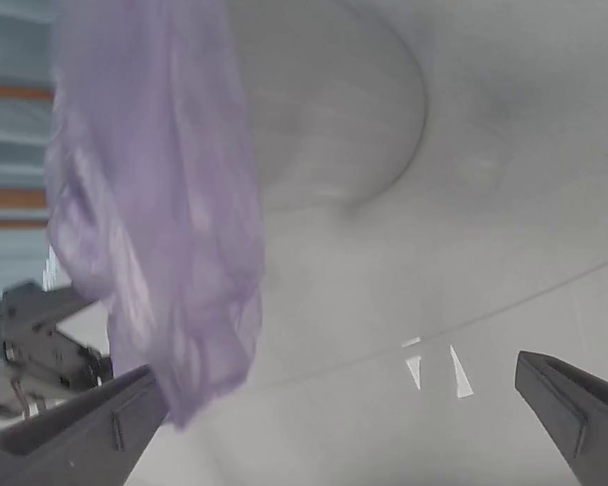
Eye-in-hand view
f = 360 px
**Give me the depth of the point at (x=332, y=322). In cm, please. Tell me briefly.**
The depth is 40.7 cm.

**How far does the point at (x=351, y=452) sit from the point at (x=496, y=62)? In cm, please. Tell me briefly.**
Somewhere around 44.4 cm.

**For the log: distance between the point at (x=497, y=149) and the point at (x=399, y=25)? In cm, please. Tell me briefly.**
The distance is about 16.1 cm.

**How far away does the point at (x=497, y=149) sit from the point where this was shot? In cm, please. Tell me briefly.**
The camera is 26.6 cm from the point at (x=497, y=149).

